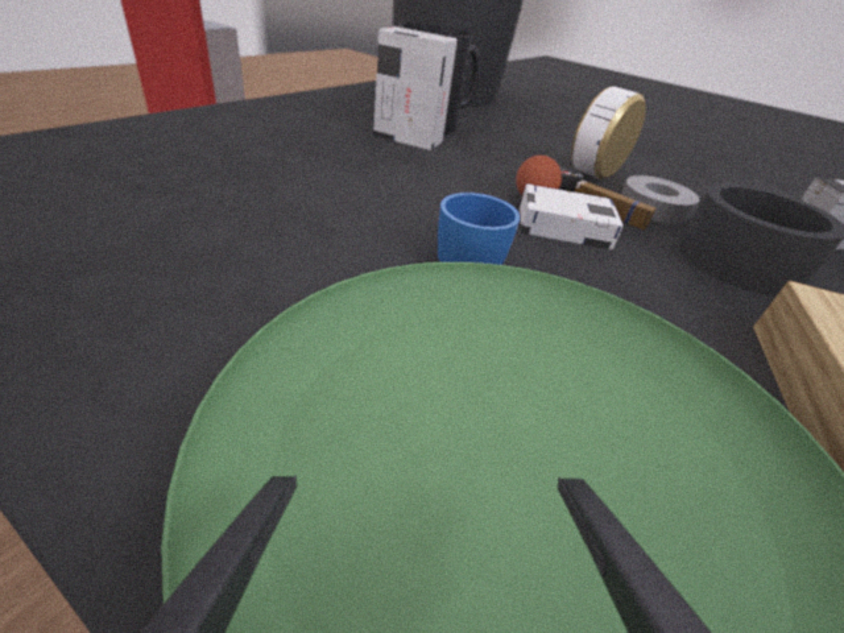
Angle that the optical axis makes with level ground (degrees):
38
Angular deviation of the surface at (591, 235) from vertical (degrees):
0
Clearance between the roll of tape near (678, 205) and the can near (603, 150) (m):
0.03
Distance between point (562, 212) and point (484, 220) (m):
0.07
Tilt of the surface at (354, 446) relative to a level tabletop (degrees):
0
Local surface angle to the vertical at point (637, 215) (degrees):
0
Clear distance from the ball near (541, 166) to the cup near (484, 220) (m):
0.09
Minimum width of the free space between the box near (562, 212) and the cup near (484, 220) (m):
0.04
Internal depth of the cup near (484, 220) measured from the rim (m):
0.03
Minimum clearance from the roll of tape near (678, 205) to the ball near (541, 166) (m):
0.07
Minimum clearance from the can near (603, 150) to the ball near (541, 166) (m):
0.07
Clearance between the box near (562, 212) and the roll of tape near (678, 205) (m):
0.05
